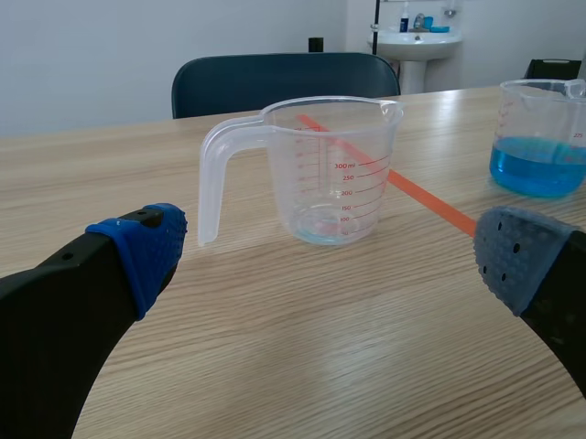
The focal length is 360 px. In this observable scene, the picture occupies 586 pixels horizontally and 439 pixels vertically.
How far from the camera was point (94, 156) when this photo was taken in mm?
425

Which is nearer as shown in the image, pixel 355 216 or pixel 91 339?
pixel 91 339

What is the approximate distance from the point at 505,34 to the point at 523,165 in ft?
7.670

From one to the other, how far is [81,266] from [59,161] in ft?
1.381

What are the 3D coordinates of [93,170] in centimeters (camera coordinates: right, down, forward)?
(-21.9, -6.0, 38.7)

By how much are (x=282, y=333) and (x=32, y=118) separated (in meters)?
1.411

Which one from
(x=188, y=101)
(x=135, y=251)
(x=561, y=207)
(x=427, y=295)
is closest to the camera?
(x=135, y=251)

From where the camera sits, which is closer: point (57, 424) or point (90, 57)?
point (57, 424)

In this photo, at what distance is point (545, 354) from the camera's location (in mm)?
169

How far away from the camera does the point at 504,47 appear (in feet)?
6.991

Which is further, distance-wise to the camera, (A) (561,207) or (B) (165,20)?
(B) (165,20)

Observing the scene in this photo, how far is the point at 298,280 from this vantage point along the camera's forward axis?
0.727 feet

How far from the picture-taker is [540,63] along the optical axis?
6.599 ft

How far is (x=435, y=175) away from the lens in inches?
14.14

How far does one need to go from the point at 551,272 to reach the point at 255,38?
180.6 centimetres

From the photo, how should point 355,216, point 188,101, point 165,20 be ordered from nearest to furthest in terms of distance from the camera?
point 355,216
point 188,101
point 165,20

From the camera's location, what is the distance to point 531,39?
2091mm

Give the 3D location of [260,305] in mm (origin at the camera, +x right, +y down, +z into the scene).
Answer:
(-20, 44, 202)

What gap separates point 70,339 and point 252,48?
180.0 cm

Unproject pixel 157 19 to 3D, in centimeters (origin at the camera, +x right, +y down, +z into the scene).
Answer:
(-52.2, -78.1, 134.6)

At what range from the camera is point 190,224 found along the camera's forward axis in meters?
0.284

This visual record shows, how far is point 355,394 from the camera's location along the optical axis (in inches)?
6.01

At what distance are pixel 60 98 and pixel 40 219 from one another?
120.1cm
